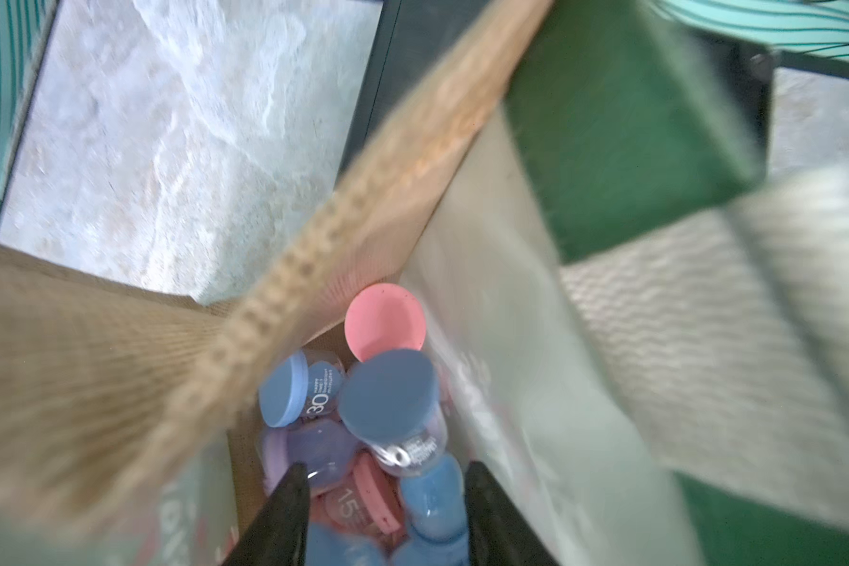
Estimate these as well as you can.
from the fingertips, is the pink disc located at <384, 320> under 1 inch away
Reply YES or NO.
NO
